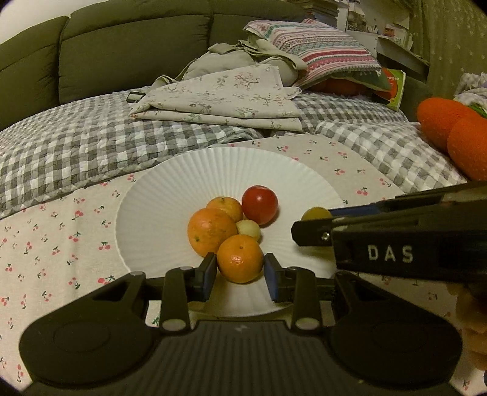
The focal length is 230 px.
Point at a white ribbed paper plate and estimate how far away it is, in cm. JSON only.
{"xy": [170, 195], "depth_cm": 23.4}
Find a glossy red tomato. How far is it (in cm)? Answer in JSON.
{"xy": [259, 205], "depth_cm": 21.2}
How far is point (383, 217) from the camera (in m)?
0.093
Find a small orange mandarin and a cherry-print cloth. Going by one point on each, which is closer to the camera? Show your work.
Small orange mandarin: at (239, 258), depth: about 14.1 cm
Cherry-print cloth: at (61, 241), depth: about 19.8 cm
Compare the depths: 14.1 < 19.8
Closer: small orange mandarin
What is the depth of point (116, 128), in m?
0.314
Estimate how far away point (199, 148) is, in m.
0.324
